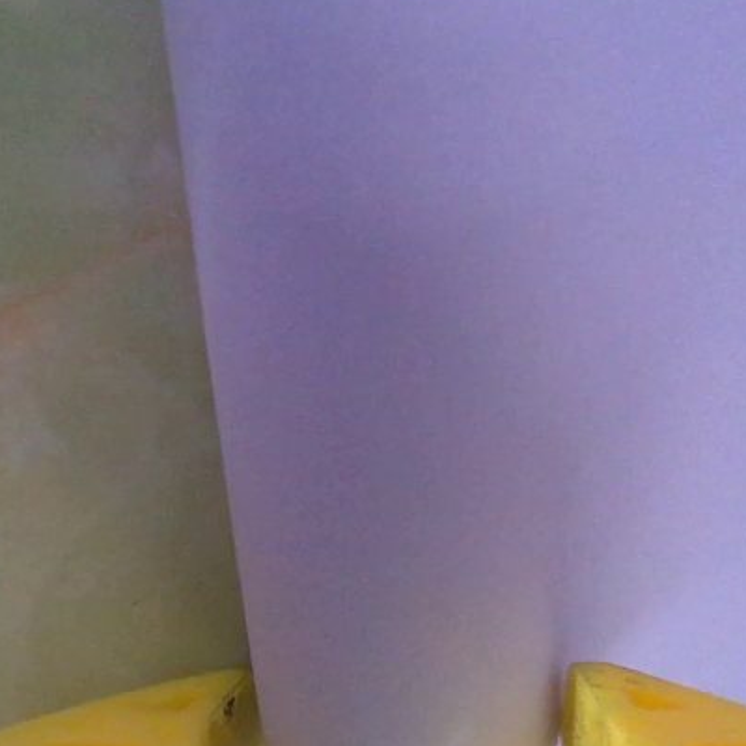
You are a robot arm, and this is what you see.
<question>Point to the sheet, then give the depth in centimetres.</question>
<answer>(x=493, y=312), 8 cm</answer>
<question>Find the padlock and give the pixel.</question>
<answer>no padlock visible</answer>
